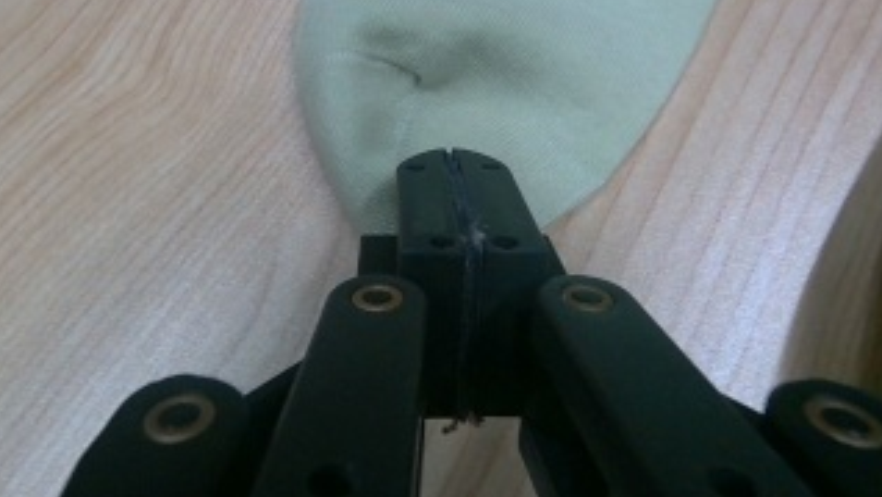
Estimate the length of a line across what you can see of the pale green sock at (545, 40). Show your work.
Physical size ≈ 8.3 cm
Edges: (295, 40), (697, 40)
Apparent size = 697 - 295 = 402 px
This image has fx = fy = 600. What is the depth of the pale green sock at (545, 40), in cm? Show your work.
Depth = focal length * physical size / apparent size = 600 * 8.3 / 402 = 12.4 cm
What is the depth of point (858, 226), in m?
0.106
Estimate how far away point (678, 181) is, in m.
0.112
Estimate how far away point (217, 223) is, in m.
0.118
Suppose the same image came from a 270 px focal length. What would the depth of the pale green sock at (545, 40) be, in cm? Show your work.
Depth = focal length * physical size / apparent size = 270 * 8.3 / 402 = 5.6 cm
